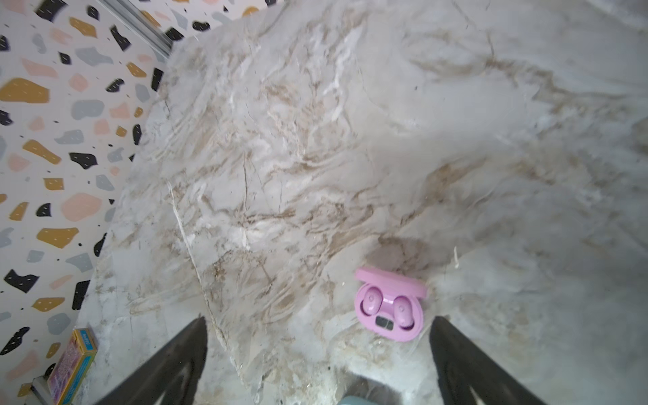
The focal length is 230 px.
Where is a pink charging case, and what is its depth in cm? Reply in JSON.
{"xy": [388, 305], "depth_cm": 20.2}
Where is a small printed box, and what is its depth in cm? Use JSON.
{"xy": [66, 377], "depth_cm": 36.8}
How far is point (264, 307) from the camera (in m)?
0.274
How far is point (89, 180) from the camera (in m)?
0.492
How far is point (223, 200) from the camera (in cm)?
35.1
